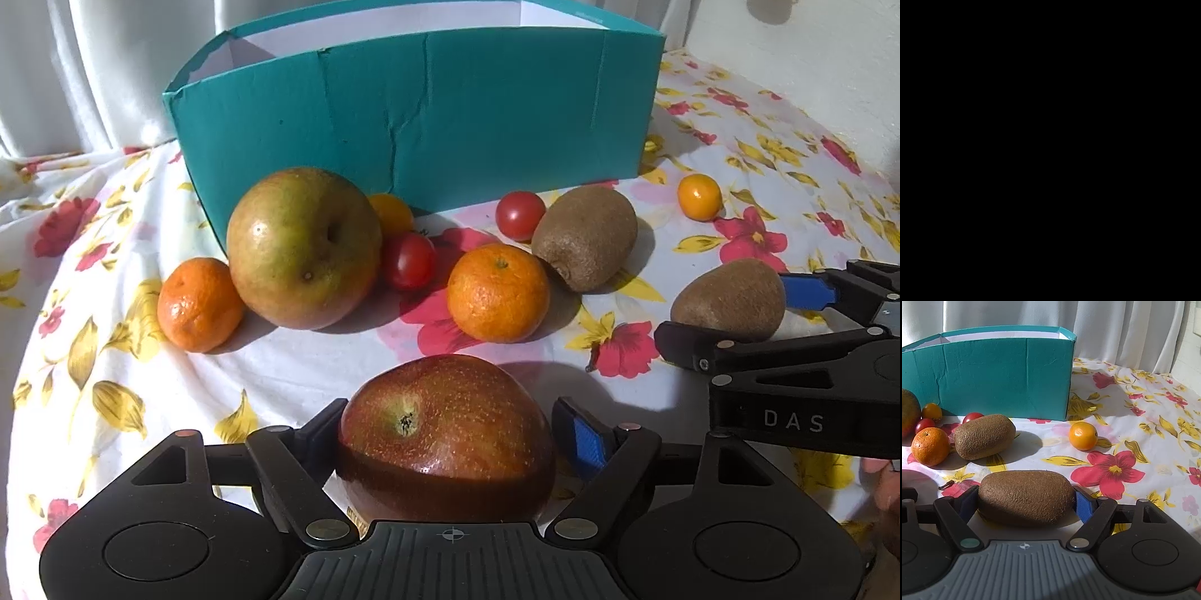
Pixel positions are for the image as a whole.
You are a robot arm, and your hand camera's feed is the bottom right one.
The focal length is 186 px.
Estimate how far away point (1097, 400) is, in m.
0.300
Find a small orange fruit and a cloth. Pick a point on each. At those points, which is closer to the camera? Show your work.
Small orange fruit: at (1083, 435), depth: about 19.3 cm
Cloth: at (1146, 431), depth: about 23.6 cm
Compare the depths: 19.3 < 23.6
Closer to the camera: small orange fruit
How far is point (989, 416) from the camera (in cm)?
19.3
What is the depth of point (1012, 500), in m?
0.126
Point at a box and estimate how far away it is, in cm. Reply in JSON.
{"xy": [982, 378], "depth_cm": 22.4}
